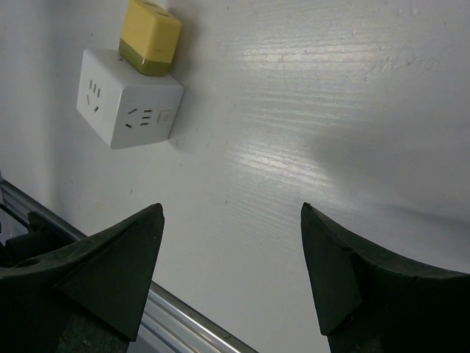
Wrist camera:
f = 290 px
Sorting detections by x descending, would the white adapter come before or after an object sitting exactly at the image centre?
Answer: after
Sliding a ruler held flat across the picture from its bottom edge upward, which of the white adapter or the yellow plug does the ruler reach first?
Answer: the white adapter
If someone accidentally deleted half the image and the yellow plug vanished, which half went, right or left?
Answer: left
